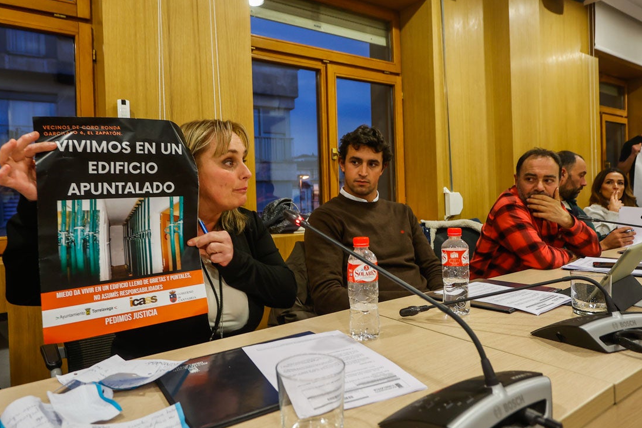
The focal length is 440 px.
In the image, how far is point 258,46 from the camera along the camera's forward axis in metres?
2.67

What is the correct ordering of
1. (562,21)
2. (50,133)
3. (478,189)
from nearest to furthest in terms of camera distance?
(50,133) < (478,189) < (562,21)

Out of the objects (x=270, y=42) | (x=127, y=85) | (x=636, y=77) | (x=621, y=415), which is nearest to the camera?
(x=621, y=415)

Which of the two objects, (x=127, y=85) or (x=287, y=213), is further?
(x=127, y=85)

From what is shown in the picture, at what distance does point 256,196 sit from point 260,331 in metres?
1.63

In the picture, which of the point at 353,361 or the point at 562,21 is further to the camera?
the point at 562,21

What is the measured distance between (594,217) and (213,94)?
2720 millimetres

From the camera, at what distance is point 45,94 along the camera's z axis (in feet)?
6.63

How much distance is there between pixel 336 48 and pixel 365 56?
28 cm

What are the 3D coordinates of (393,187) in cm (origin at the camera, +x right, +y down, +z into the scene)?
(57, -21, 346)

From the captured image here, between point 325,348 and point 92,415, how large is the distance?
42 cm

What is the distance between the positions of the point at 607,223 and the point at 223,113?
249cm

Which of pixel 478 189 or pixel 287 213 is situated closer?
pixel 287 213

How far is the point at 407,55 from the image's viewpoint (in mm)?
3382

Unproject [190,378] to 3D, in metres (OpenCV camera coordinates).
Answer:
(-0.23, 0.29, 0.78)

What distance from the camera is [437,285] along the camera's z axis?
6.64 ft

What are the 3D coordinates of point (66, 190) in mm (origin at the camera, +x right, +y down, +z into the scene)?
(-504, -48, 861)

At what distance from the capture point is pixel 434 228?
266cm

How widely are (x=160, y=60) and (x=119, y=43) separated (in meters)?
0.19

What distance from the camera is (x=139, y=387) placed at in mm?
763

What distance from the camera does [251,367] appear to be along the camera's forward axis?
0.82 metres

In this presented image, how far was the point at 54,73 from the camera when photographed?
6.68 ft

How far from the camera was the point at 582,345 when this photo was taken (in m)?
0.88
